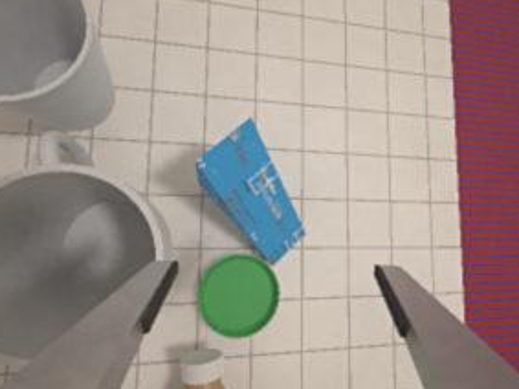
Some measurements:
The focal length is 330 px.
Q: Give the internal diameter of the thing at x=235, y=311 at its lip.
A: roughly 7 cm
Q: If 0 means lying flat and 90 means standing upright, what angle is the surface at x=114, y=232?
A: roughly 0°
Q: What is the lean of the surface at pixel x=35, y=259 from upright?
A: roughly 5°
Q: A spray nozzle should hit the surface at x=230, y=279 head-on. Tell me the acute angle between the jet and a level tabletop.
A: roughly 90°
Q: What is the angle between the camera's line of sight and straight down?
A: roughly 10°
